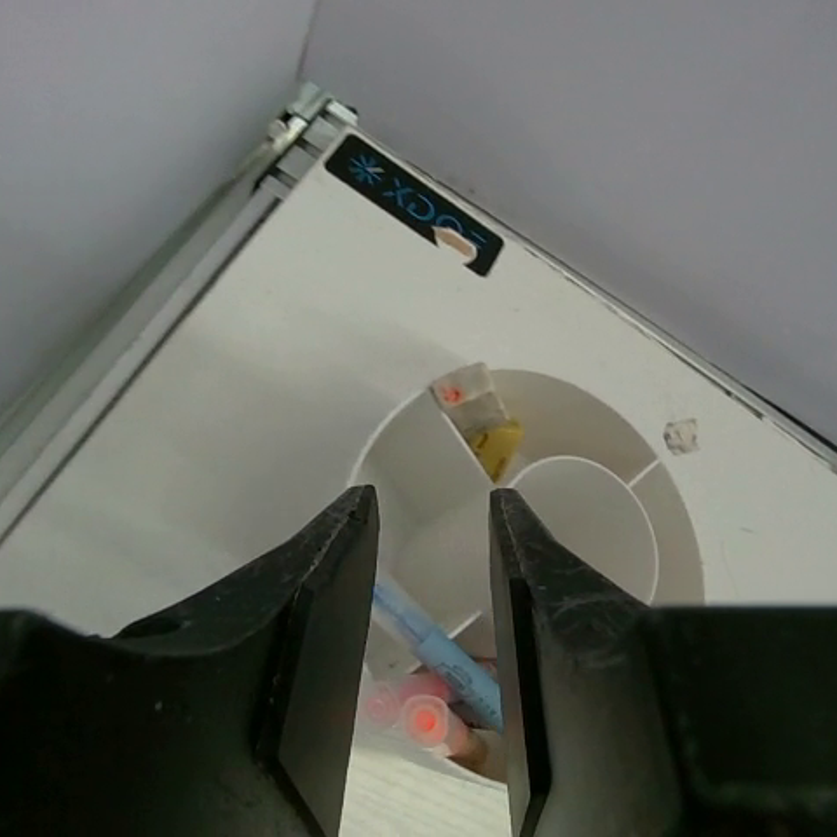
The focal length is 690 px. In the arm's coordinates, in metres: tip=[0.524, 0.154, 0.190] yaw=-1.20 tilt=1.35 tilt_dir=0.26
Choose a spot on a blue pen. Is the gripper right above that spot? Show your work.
Blue pen: at (396, 614)
Going straight down, the gripper lands at: (271, 616)
Error right in the image ≈ 0.015 m
Error up in the image ≈ -0.013 m
Image right, in the arm's axes = (cos(yaw), sin(yaw)) = (cos(-1.20), sin(-1.20)) = (0.362, -0.932)
Image up, in the arm's axes = (-sin(yaw), cos(yaw)) = (0.932, 0.362)
Move = error right * image right + error up * image up = 0.015 * (0.362, -0.932) + (-0.013) * (0.932, 0.362) = (-0.007, -0.019) m
Target = tip + move = (0.524, 0.154) + (-0.007, -0.019) = (0.517, 0.135) m
Distance to move = sqrt((-0.007)^2 + (-0.019)^2) = 0.02025 m
Lined up (within 0.02 m)? 0.02025 >= 0.02, so no
